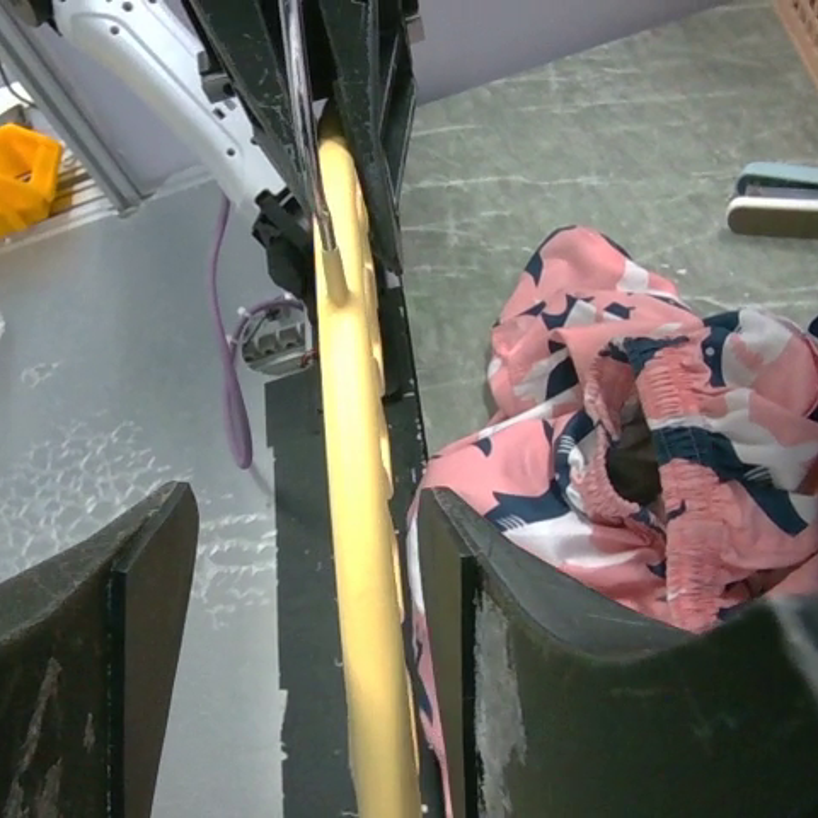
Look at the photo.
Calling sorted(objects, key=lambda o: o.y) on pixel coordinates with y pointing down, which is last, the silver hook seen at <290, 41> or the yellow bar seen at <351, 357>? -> The yellow bar
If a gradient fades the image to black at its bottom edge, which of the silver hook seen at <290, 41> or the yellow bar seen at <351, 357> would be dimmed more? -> The yellow bar
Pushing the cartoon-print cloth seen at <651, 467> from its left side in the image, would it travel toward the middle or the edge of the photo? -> The edge
